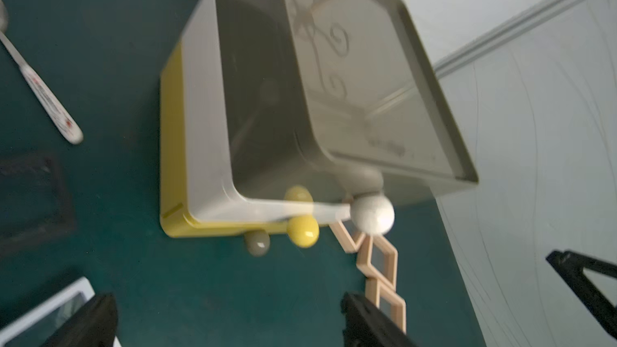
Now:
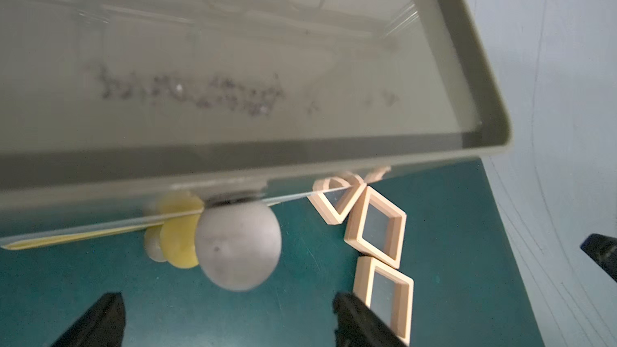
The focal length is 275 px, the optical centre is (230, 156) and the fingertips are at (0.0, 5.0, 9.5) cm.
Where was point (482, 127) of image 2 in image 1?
[465, 175]
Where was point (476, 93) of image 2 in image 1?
[458, 152]
